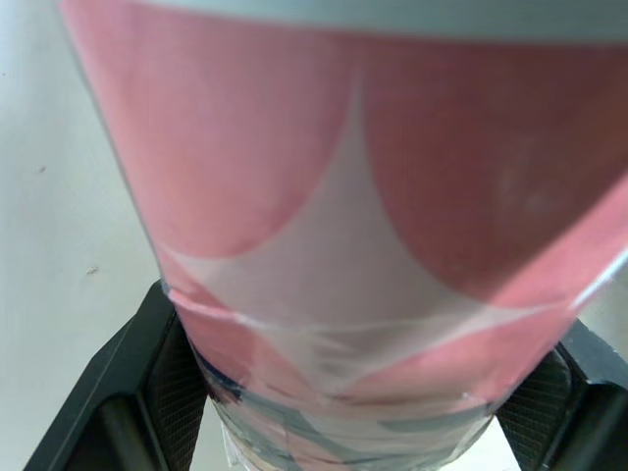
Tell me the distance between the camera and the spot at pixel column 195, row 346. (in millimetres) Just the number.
66
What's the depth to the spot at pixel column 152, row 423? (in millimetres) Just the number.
61
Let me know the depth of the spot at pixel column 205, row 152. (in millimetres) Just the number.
53
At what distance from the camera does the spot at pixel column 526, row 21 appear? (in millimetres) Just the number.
51
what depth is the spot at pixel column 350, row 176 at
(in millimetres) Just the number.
47
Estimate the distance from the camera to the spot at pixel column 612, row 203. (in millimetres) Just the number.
61
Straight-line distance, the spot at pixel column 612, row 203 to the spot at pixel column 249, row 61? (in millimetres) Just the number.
60
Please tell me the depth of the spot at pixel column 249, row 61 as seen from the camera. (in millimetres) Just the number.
48
